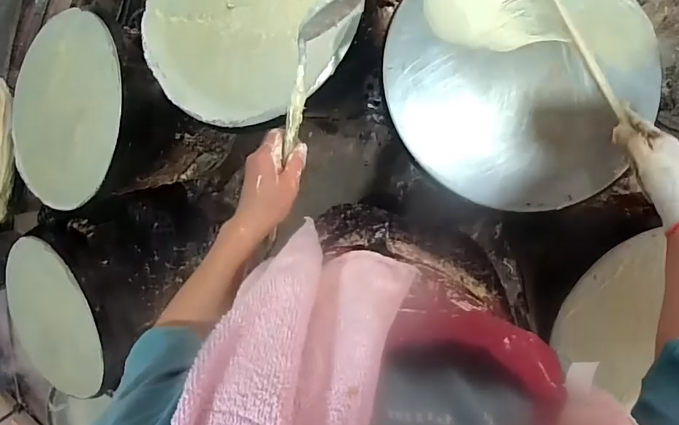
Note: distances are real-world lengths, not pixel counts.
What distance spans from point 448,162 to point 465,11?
0.683ft

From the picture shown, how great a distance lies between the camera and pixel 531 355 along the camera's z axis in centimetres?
31.2

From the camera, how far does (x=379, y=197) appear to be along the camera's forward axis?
138.7 cm

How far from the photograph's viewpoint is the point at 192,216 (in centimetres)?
123.9

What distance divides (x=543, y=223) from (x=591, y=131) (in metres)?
0.28

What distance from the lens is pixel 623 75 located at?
48.3 cm

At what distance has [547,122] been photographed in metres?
0.54

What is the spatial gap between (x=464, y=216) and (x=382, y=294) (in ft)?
3.34

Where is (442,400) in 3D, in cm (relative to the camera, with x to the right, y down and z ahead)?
(5.7, 11.5, 25.3)

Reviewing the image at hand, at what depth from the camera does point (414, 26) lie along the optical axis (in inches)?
22.67

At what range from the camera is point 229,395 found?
22.5 cm

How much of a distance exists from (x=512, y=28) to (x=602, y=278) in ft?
1.22

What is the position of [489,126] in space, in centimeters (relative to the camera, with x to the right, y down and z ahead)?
(19.5, -11.3, 56.1)

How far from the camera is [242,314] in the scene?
29.2cm

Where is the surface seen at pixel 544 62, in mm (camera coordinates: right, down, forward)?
(264, -199, 524)

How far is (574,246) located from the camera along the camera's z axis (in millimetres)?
719
